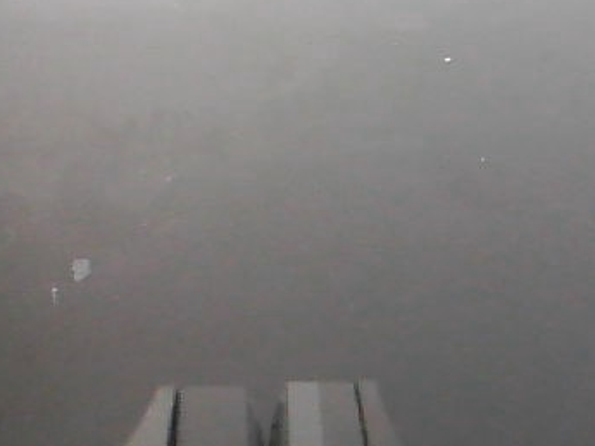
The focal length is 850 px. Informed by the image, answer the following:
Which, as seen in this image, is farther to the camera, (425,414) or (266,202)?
(266,202)

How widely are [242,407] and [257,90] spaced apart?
40.5 centimetres

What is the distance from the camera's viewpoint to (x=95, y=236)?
380 mm

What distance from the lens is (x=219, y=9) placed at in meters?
0.60

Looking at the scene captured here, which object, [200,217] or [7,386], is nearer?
[7,386]

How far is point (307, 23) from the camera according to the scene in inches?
22.76

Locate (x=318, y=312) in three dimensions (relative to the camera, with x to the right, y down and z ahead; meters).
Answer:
(0.008, 0.036, 0.338)

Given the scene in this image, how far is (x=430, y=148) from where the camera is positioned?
0.44 metres

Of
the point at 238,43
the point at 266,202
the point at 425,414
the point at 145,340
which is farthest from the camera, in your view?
the point at 238,43

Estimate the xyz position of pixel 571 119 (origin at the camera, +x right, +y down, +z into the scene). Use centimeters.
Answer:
(14.7, -5.6, 46.5)

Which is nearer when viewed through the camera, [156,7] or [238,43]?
[238,43]

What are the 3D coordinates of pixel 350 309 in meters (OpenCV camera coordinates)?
(0.021, 0.034, 0.340)

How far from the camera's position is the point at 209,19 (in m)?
0.58

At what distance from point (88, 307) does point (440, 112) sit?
0.23 m

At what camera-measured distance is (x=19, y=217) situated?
39.2 cm

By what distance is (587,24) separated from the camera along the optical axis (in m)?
0.57

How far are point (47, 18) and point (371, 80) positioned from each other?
239 mm

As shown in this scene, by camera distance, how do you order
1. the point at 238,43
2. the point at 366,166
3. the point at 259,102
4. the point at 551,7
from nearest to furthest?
the point at 366,166
the point at 259,102
the point at 238,43
the point at 551,7

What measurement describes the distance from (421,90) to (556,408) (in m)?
0.24

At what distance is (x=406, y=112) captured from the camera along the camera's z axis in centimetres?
47.2

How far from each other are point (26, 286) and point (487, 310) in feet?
0.62

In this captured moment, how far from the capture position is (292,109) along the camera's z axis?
477 millimetres

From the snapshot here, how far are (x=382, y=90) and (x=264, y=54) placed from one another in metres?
0.09
